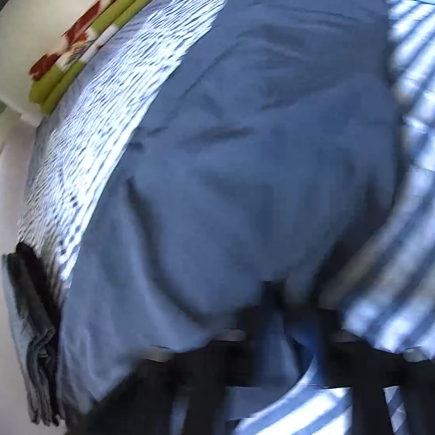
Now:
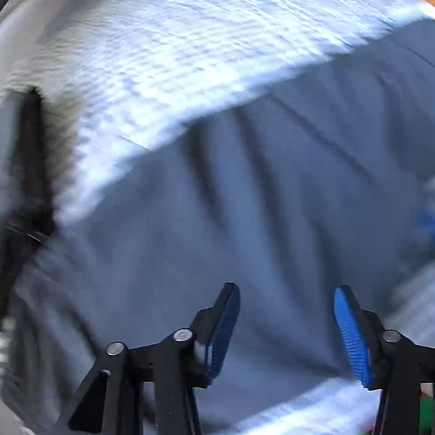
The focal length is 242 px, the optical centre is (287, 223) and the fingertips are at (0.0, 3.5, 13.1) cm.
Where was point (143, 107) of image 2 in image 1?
[82, 212]
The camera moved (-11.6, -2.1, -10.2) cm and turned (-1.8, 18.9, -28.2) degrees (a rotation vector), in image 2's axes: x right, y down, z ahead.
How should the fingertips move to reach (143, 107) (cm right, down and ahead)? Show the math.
In image 1: (82, 212)
Lens distortion: too large to triangulate
Depth by eye ≈ 20.2 cm
Right of the camera ≈ -15.3 cm
Down from the camera ≈ -12.4 cm
From the fingertips = (right, down, depth) − fingertips = (-15.3, -12.4, 20.2) − (0.0, 3.5, 13.1) = (-15.3, -15.9, 7.1) cm
Would the fingertips close on that exact spot? no
